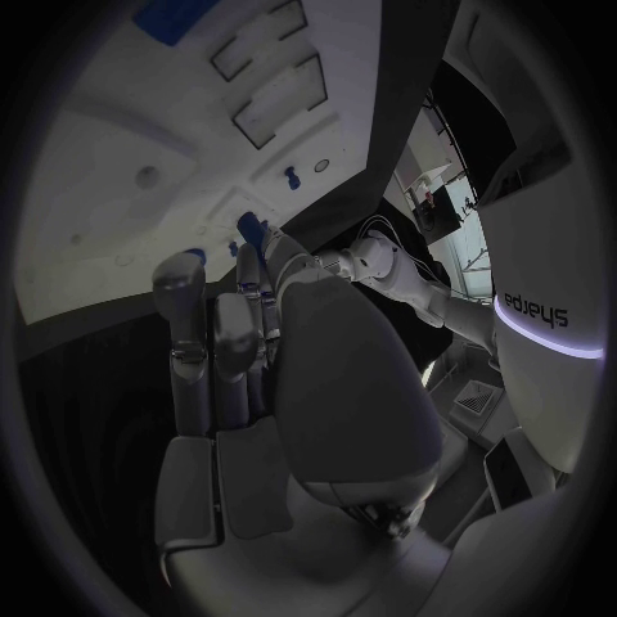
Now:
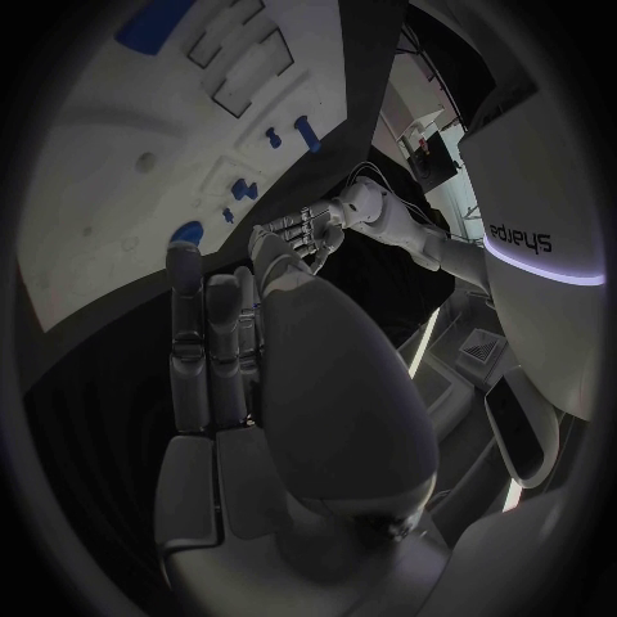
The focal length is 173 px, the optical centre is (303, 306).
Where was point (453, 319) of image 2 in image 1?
[448, 370]
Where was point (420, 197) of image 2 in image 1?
[424, 249]
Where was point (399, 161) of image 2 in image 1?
[405, 212]
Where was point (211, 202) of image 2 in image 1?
[217, 232]
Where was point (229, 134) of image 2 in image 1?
[246, 164]
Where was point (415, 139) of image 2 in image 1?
[422, 192]
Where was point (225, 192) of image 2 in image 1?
[234, 225]
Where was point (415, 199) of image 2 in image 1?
[421, 253]
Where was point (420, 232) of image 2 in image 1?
[427, 289]
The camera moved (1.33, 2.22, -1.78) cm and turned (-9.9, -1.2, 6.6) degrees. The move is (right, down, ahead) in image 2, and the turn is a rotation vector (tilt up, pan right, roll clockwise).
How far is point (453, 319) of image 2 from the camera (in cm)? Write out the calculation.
In image 1: (448, 370)
Lens distortion: too large to triangulate
Estimated depth: about 300.4 cm
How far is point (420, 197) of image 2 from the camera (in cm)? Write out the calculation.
In image 1: (424, 249)
Lens distortion: too large to triangulate
Estimated depth: about 116.6 cm
